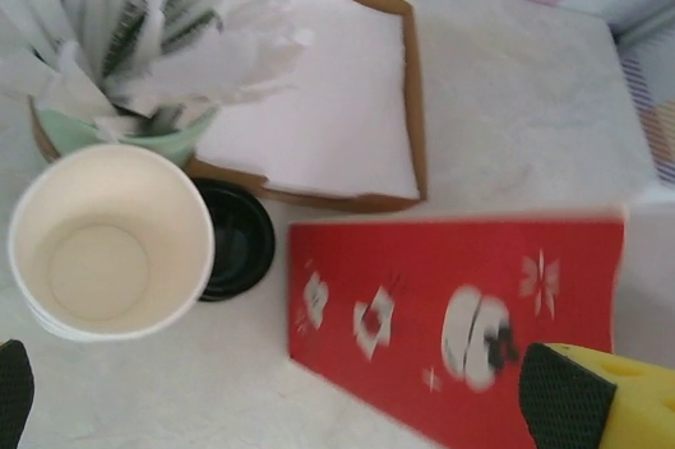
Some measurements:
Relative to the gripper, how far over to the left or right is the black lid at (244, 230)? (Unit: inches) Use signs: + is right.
-0.9

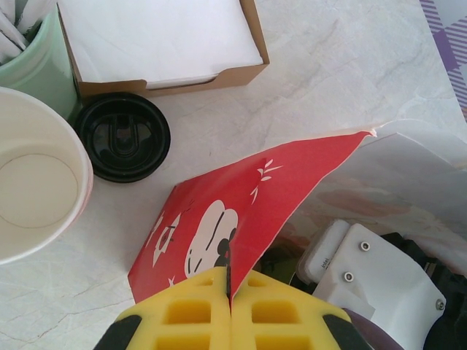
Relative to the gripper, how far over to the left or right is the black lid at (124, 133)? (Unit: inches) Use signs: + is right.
-4.3

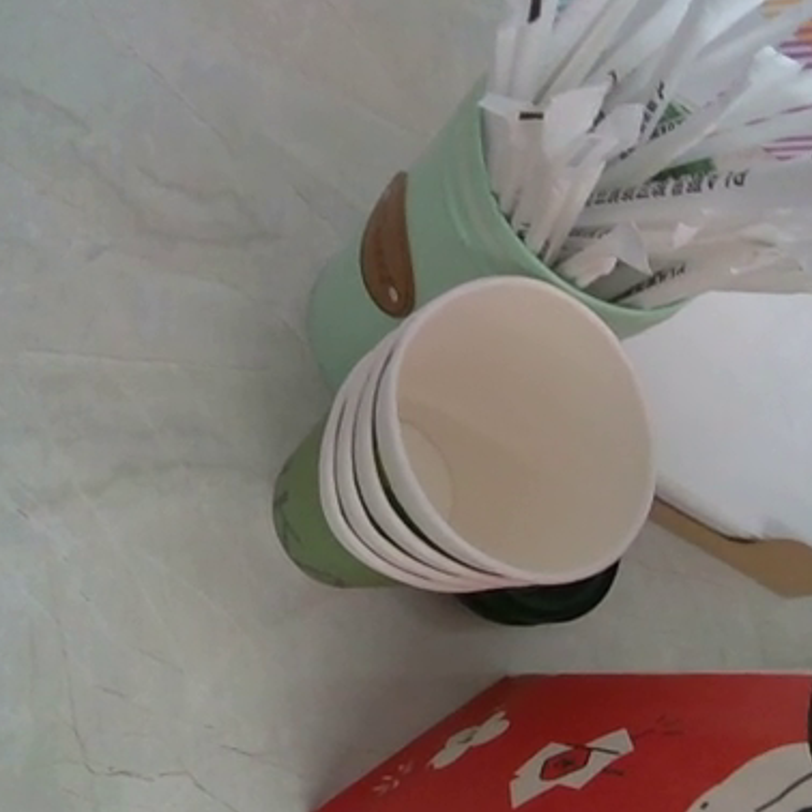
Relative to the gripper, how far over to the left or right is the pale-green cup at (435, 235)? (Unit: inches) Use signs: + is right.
0.6

